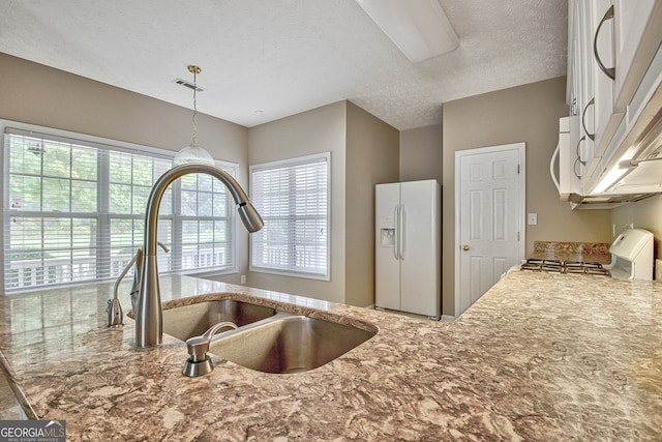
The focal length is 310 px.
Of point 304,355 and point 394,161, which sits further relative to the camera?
point 394,161

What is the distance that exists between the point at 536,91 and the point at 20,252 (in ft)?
16.7

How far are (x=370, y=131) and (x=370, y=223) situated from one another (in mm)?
1218

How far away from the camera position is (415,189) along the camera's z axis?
3.80 metres

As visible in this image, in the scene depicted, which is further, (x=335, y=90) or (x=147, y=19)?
(x=335, y=90)

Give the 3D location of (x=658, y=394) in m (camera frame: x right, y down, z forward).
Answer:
(0.57, 0.30, 0.54)

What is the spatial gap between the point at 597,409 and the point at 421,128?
462 cm

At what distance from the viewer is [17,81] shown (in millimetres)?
2695

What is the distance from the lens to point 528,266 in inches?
86.9

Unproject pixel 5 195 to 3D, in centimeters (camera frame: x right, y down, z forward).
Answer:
(-278, -22, 265)

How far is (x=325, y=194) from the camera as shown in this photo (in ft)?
12.6

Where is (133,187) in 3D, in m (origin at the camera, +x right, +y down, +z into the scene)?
(-2.20, -0.37, 3.47)

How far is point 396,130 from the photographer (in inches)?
189

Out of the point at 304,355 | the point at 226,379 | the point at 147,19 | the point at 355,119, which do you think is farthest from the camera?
the point at 355,119

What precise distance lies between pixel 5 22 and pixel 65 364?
293cm

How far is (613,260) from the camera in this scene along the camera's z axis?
2.21m

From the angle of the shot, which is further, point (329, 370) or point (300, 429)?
point (329, 370)

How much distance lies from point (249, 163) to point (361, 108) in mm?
1840

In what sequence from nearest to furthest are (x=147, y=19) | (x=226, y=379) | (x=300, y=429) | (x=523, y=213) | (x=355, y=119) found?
(x=300, y=429)
(x=226, y=379)
(x=147, y=19)
(x=523, y=213)
(x=355, y=119)

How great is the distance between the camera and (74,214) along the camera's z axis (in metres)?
3.03

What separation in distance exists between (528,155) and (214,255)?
3927mm

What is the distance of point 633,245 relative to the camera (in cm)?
171

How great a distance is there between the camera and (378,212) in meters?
4.12
